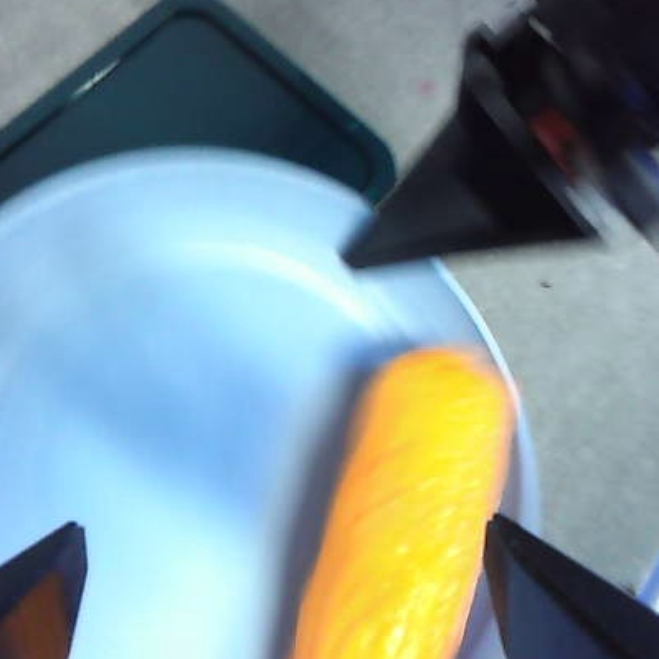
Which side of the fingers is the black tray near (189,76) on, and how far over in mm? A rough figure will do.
55 mm to the left
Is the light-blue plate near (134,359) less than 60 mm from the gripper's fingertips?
No
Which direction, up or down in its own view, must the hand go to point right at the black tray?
Up
